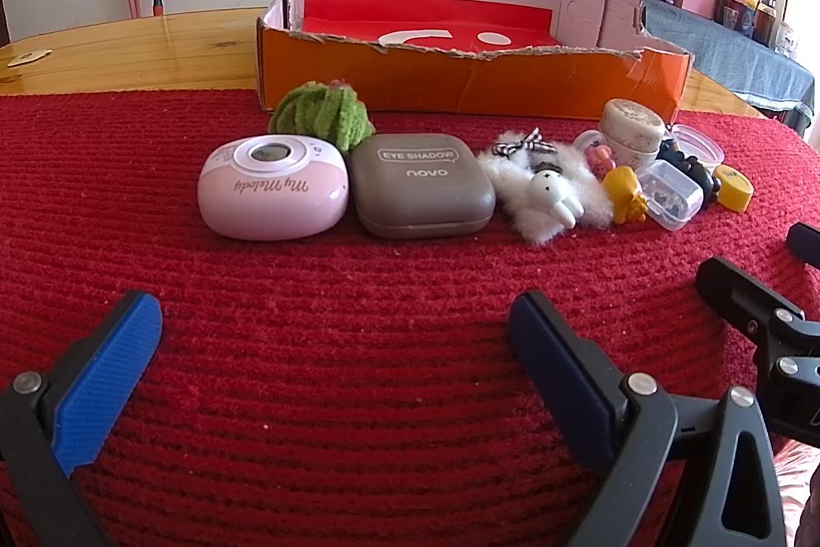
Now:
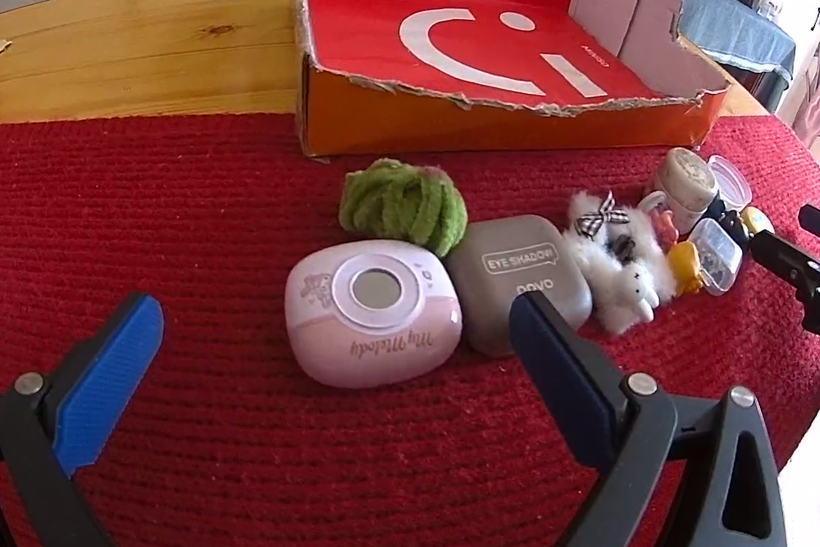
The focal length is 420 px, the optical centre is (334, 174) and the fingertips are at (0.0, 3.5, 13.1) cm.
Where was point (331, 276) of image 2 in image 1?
[237, 146]
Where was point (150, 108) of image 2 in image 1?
[153, 86]
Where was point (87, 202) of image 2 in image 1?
[85, 135]
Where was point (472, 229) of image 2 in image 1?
[377, 136]
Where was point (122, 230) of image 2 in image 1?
[106, 149]
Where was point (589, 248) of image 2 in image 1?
[503, 164]
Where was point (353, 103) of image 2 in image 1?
[297, 59]
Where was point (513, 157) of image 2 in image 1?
[453, 117]
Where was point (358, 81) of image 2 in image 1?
[295, 35]
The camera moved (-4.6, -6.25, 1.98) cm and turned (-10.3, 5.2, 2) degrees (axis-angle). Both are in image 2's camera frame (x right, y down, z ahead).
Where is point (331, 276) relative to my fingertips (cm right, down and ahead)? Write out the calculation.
Same point in image 1: (237, 146)
Lens distortion: small
Corrected for the turn = (237, 146) rotated by (10.3, -5.2, -2) degrees = (190, 71)
Parallax in y = 71 − 276 = -205 px
Pixels from centre = 71 − 174 = -103 px
Depth = (focal length × move down − pixels from centre × move ahead) / parallax = (420 × (-6.25) − (-103) × 1.98) / (-205) = (-2625 − (-203.94)) / (-205) = -2421.06 / (-205) = 11.8 cm
Right of the camera = (x − centre x) × depth / focal length = (331 − 334) × 11.8 / 420 = -0.1 cm
Down from the camera = (y − centre y) × depth / focal length = (276 − 174) × 11.8 / 420 = 2.9 cm
Offset = (right, down, depth) − fingertips = (-0.1, 2.9, 11.8) − (0.0, 3.5, 13.1) = (-0.1, -0.6, -1.3) cm
Between the fingers? yes
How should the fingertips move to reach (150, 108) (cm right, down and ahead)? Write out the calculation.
Same point in image 1: (153, 86)
Lens distortion: large, but it mostly cancels out here
Corrected for the turn = (153, 86) rotated by (10.3, -5.2, -2) degrees = (89, 5)
Parallax in y = 5 − 108 = -103 px
Pixels from centre = 5 − 174 = -169 px
Depth = (focal length × move down − pixels from centre × move ahead) / parallax = (420 × (-6.25) − (-169) × 1.98) / (-103) = (-2625 − (-334.62)) / (-103) = -2290.38 / (-103) = 22.2 cm
Right of the camera ≈ -10.5 cm
Down from the camera ≈ -3.8 cm
Offset = (right, down, depth) − fingertips = (-10.5, -3.8, 22.2) − (0.0, 3.5, 13.1) = (-10.5, -7.3, 9.1) cm
Between the fingers? no
